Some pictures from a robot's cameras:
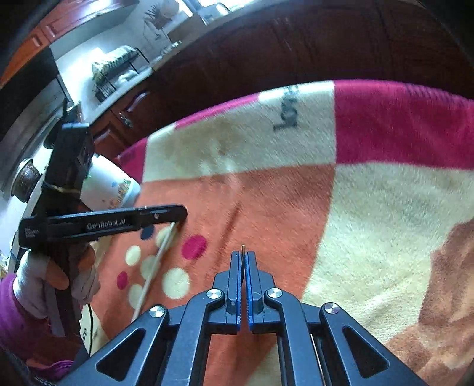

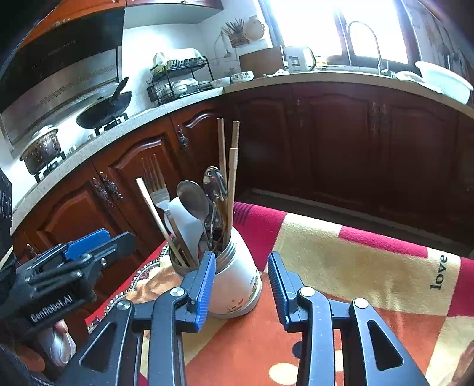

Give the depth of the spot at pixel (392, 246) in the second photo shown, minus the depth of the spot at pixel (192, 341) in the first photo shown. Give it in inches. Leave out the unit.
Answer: 5.6
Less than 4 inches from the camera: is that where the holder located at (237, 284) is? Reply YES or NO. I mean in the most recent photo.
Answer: NO
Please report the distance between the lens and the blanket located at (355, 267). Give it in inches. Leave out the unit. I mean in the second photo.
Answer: 8.5
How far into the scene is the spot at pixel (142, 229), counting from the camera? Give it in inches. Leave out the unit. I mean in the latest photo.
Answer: 29.2
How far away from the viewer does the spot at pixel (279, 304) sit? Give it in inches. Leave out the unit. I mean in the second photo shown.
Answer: 3.2
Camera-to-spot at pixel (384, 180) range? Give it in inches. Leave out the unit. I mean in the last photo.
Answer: 26.4
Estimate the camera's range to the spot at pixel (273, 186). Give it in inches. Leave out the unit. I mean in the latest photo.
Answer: 46.4
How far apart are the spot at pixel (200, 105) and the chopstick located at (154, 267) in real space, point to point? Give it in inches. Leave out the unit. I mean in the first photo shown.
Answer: 42.4
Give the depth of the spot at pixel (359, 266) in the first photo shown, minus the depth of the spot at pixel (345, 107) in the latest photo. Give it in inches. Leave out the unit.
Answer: -19.7
